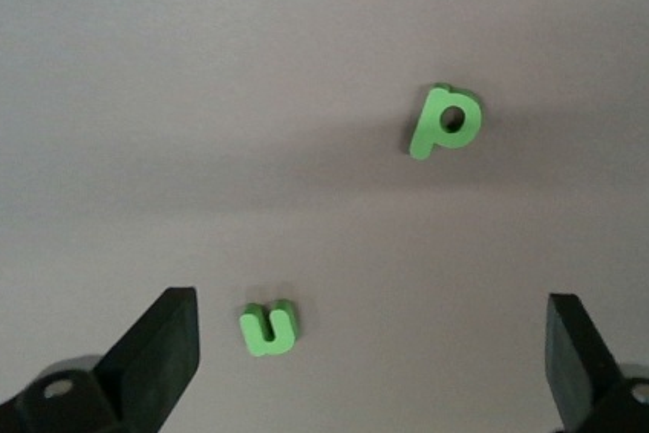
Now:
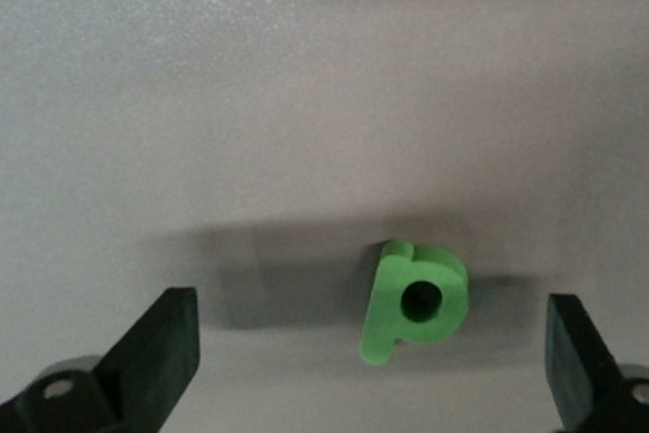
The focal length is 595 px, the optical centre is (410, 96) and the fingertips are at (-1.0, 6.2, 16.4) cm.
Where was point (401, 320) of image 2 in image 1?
[439, 131]
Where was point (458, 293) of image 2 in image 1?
[475, 113]
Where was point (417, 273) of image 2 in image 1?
[451, 100]
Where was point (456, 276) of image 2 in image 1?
[476, 104]
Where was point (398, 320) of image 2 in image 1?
[437, 131]
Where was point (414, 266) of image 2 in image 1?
[449, 96]
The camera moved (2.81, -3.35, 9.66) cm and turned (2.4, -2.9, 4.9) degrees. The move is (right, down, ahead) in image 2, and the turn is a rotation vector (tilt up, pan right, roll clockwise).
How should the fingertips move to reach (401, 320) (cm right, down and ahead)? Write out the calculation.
In image 1: (439, 131)
Lens distortion: small
Corrected for the turn = (439, 131) rotated by (-2.4, 2.9, -4.9) degrees = (473, 152)
Parallax in y = 152 - 320 = -168 px
Pixels from centre = 152 - 96 = 56 px
Depth = (focal length · move down - pixels from centre · move ahead) / parallax = (595 · (-3.35) - 56 · 9.66) / (-168) = (-1993.25 - 540.96) / (-168) = -2534.21 / (-168) = 15.1 cm
Right of the camera = (x - centre x) · depth / focal length = (401 - 410) · 15.1 / 595 = -0.2 cm
Down from the camera = (y - centre y) · depth / focal length = (320 - 96) · 15.1 / 595 = 5.7 cm
Offset = (right, down, depth) - fingertips = (-0.2, 5.7, 15.1) - (-1.0, 6.2, 16.4) = (0.8, -0.5, -1.3) cm
Would the fingertips close on that exact spot? yes
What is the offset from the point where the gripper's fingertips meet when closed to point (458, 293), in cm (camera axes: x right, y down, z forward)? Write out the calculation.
In image 1: (475, 113)
Lens distortion: small
Corrected for the turn = (475, 113) rotated by (-2.4, 2.9, -4.9) degrees = (508, 131)
Parallax in y = 131 - 293 = -162 px
Pixels from centre = 131 - 96 = 35 px
Depth = (focal length · move down - pixels from centre · move ahead) / parallax = (595 · (-3.35) - 35 · 9.66) / (-162) = (-1993.25 - 338.1) / (-162) = -2331.35 / (-162) = 14.4 cm
Right of the camera = (x - centre x) · depth / focal length = (458 - 410) · 14.4 / 595 = 1.2 cm
Down from the camera = (y - centre y) · depth / focal length = (293 - 96) · 14.4 / 595 = 4.8 cm
Offset = (right, down, depth) - fingertips = (1.2, 4.8, 14.4) - (-1.0, 6.2, 16.4) = (2.2, -1.4, -2.0) cm
Would the fingertips close on that exact spot? maybe
